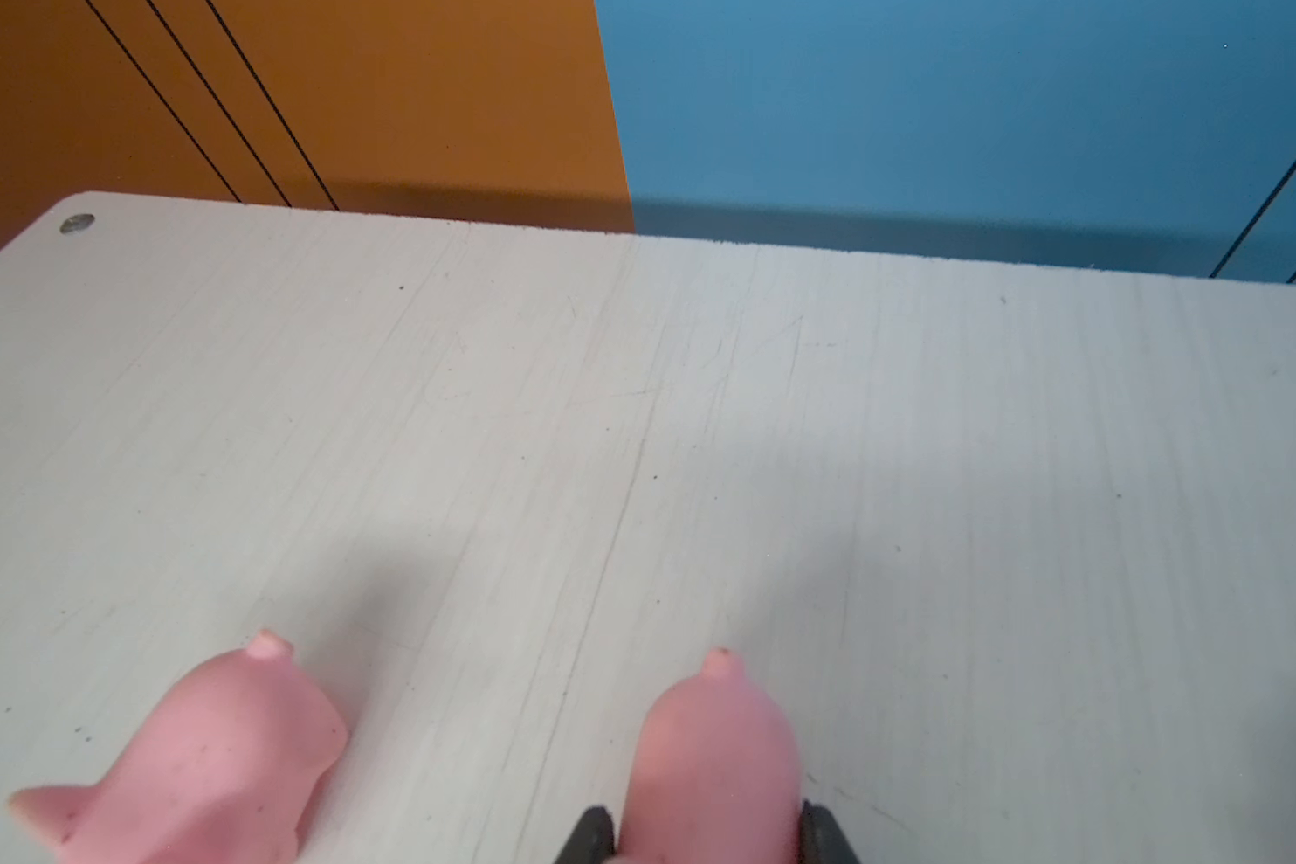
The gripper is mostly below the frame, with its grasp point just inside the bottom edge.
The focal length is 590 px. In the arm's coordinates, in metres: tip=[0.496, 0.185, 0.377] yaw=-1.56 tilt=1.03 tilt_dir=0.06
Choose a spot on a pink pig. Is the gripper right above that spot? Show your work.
Pink pig: pixel (713, 837)
Spot straight below the gripper: (698, 836)
Error right in the picture ≈ 0.004 m
Error up in the picture ≈ -0.001 m
Picture right, in the arm's axes = (cos(yaw), sin(yaw)) = (cos(-1.56), sin(-1.56)) = (0.011, -1.000)
Picture up, in the arm's axes = (-sin(yaw), cos(yaw)) = (1.000, 0.011)
Move = error right · picture right + error up · picture up = 0.004 · (0.011, -1.000) + (-0.001) · (1.000, 0.011) = (-0.001, -0.004) m
Goal = tip + move = (0.496, 0.185) + (-0.001, -0.004) = (0.495, 0.181) m
Length of the move = √((-0.001)² + (-0.004)²) = 0.004 m
Lined up (within 0.02 m)? 0.004 < 0.02, so yes
